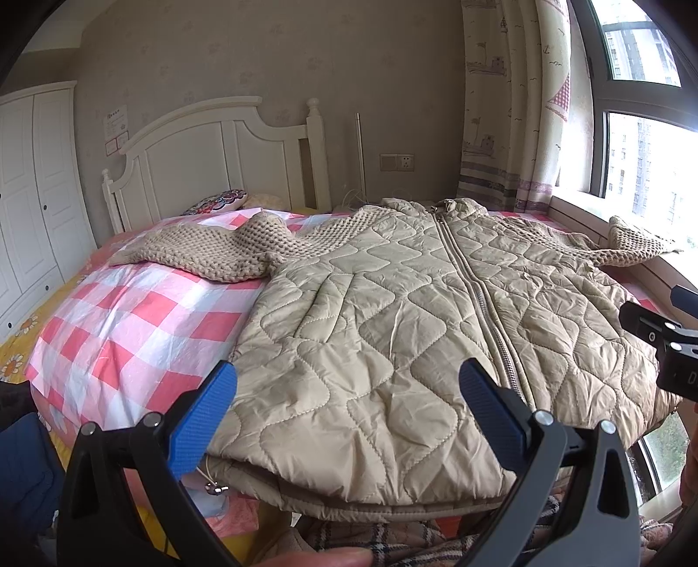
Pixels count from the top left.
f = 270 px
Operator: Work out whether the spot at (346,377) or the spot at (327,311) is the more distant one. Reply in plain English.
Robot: Of the spot at (346,377) and the spot at (327,311), the one with the larger depth is the spot at (327,311).
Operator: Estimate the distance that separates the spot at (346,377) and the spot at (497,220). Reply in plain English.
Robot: A string stretched from the spot at (346,377) to the spot at (497,220) would measure 52.2 centimetres.
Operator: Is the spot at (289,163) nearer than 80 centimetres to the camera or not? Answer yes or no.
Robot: No.
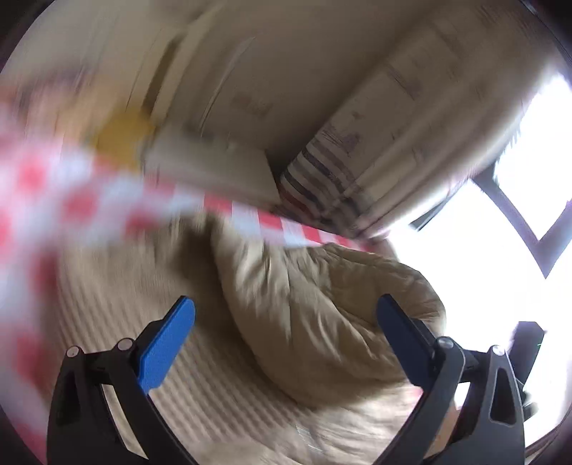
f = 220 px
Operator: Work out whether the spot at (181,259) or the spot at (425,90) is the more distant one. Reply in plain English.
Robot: Of the spot at (181,259) and the spot at (425,90), the one with the larger depth is the spot at (425,90).
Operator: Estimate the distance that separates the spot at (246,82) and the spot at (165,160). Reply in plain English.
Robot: A string stretched from the spot at (246,82) to the spot at (165,160) would measure 50.6 centimetres.
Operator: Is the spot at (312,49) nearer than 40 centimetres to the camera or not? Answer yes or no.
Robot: No.
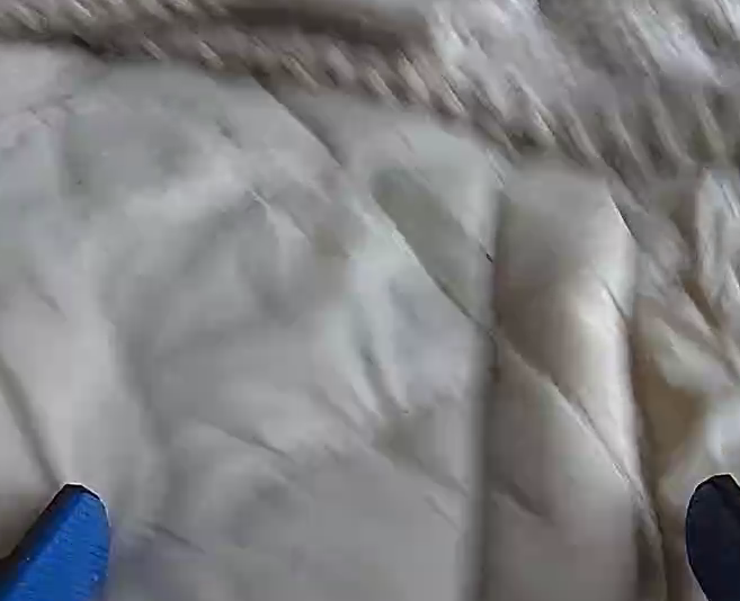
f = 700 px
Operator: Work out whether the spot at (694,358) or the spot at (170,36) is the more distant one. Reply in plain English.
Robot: Of the spot at (694,358) and the spot at (170,36), the one with the larger depth is the spot at (170,36).
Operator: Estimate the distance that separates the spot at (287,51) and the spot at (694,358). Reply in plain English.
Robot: A string stretched from the spot at (287,51) to the spot at (694,358) would measure 14.9 centimetres.
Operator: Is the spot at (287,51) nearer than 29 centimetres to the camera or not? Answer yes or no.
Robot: Yes.
